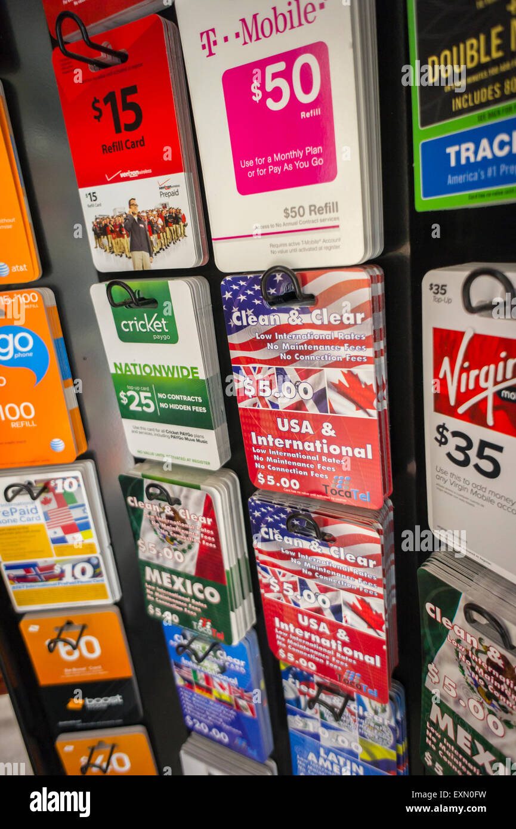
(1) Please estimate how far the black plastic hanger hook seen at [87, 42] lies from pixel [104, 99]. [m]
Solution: 0.023 metres
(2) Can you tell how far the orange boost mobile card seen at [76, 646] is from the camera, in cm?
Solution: 36.7 centimetres
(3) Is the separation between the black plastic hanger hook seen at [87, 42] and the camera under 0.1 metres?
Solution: no
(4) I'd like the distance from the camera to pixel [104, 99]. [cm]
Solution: 26.4 centimetres
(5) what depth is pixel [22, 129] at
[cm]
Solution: 29.8 centimetres
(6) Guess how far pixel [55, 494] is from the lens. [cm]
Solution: 33.5 centimetres
